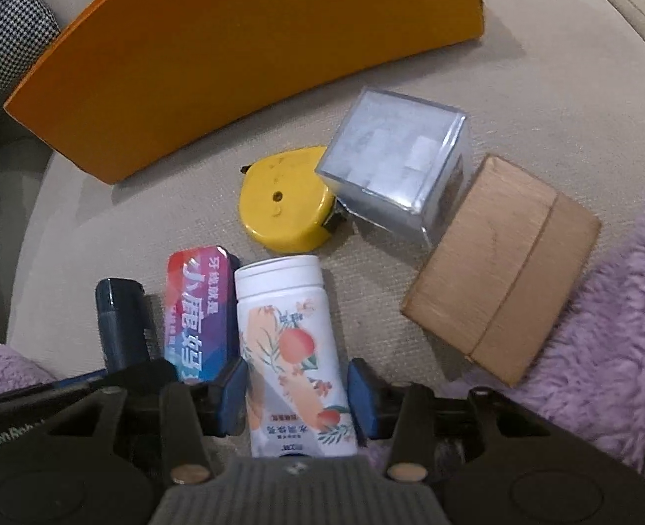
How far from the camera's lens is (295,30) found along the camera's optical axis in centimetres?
16.3

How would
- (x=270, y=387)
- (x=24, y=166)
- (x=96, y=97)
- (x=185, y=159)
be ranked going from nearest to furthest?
(x=270, y=387) → (x=96, y=97) → (x=185, y=159) → (x=24, y=166)

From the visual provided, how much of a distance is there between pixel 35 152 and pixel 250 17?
20.04 inches

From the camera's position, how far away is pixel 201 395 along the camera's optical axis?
0.296 feet

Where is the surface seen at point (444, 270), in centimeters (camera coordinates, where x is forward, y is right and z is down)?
(9.4, 3.2, 0.2)

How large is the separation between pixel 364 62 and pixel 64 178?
341 millimetres

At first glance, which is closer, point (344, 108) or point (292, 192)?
point (292, 192)

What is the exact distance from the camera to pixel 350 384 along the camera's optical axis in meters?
0.118

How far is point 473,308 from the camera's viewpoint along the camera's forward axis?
0.090 meters

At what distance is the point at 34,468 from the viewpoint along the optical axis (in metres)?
0.044

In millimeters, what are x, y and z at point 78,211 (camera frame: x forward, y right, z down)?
(282, -219, -49)

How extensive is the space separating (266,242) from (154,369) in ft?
0.235

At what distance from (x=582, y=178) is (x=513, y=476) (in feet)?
0.449

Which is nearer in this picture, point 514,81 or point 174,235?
point 514,81

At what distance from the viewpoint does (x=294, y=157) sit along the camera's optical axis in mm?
166

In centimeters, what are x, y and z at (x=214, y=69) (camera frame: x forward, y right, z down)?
(18.0, -5.8, -10.7)

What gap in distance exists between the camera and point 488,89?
0.539 ft

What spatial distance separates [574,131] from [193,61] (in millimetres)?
197

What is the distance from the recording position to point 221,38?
16.2cm

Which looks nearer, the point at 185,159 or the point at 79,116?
the point at 79,116

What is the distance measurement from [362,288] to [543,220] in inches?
3.35

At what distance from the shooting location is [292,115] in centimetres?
20.8

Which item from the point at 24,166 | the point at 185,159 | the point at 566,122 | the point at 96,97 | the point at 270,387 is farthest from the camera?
the point at 24,166
